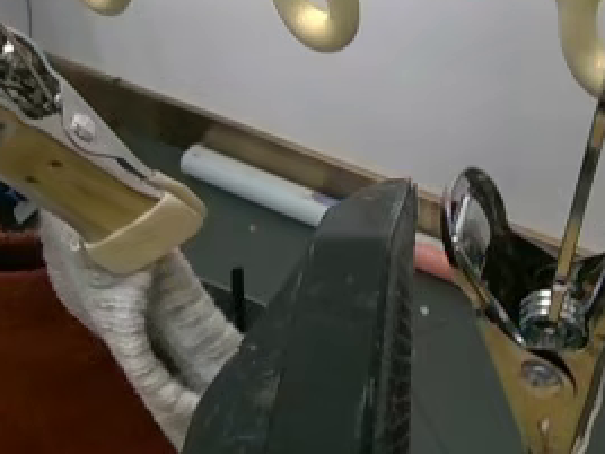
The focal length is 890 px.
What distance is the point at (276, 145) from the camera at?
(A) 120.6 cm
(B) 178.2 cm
A

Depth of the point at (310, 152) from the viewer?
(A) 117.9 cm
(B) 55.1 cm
A

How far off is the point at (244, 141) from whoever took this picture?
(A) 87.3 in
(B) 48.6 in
B

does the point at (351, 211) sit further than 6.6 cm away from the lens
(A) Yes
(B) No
A

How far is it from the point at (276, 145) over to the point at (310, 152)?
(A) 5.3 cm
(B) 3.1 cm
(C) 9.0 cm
A

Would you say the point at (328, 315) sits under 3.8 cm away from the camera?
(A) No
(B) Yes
A

